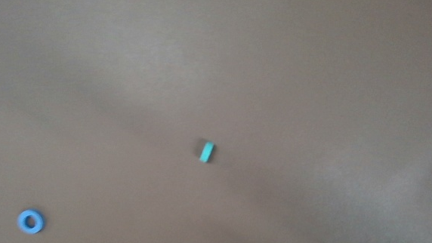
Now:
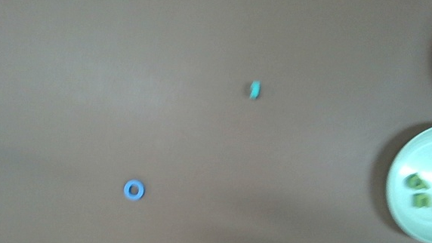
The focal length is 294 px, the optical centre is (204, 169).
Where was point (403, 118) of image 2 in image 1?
out of view
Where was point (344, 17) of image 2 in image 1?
[317, 113]
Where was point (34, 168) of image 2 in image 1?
out of view
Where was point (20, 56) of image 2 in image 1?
out of view
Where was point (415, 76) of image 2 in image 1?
[383, 210]
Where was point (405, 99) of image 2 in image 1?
[364, 233]
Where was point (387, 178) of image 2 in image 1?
out of view
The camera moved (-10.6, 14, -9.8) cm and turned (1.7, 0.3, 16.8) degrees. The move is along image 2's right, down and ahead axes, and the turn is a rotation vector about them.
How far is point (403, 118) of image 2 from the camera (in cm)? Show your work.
Same point in image 1: out of view, so can't triangulate
Estimated depth ≈ 45.8 cm
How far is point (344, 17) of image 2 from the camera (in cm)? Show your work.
Same point in image 1: (317, 113)
Lens distortion: small
With the camera's turn undone = (317, 113) rotated by (-1.7, -0.3, -16.8) degrees = (295, 92)
Parallax in y = 92 - 17 = 75 px
Pixels from centre = 92 - 169 = -77 px
Depth = (focal length × move down - pixels from centre × move ahead) / parallax = (294 × 14 - (-77) × (-9.8)) / 75 = (4116 - 754.6) / 75 = 3361.4 / 75 = 44.8 cm
